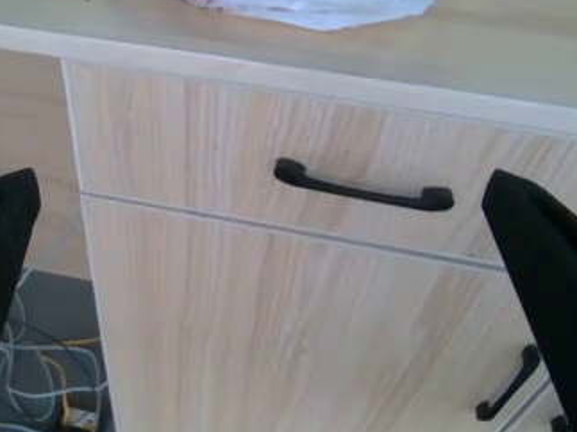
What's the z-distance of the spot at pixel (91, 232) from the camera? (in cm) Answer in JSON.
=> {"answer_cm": 51.5}
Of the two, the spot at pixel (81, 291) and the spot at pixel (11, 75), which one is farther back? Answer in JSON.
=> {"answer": "spot at pixel (81, 291)"}
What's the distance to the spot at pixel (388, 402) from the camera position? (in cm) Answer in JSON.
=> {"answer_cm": 64.7}
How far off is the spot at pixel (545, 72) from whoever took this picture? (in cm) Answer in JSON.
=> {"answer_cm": 41.1}
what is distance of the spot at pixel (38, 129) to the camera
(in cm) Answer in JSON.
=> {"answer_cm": 103.0}
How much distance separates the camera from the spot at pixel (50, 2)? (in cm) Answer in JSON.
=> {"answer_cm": 40.8}
